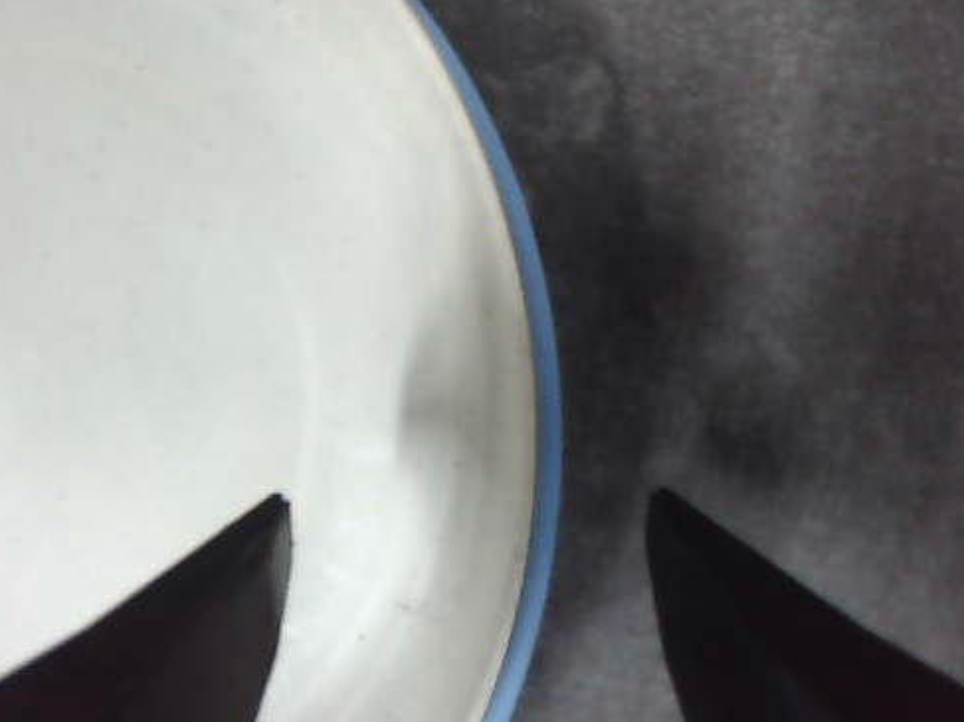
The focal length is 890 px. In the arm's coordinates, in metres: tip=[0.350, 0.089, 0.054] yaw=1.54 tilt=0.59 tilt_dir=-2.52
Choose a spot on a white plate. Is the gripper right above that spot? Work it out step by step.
White plate: pixel (169, 262)
Where the gripper would land: (490, 515)
Offset right in the image: about -0.065 m
Offset up in the image: about 0.041 m
Image right, in the arm's axes = (cos(yaw), sin(yaw)) = (cos(1.54), sin(1.54)) = (0.031, 1.000)
Image up, in the arm's axes = (-sin(yaw), cos(yaw)) = (-1.000, 0.031)
Move = offset right * image right + offset up * image up = -0.065 * (0.031, 1.000) + 0.041 * (-1.000, 0.031) = (-0.043, -0.064) m
Target = tip + move = (0.350, 0.089) + (-0.043, -0.064) = (0.307, 0.025) m
Length of the move = sqrt((-0.043)^2 + (-0.064)^2) = 0.077 m
Lined up (within 0.02 m)? 0.077 >= 0.02, so no
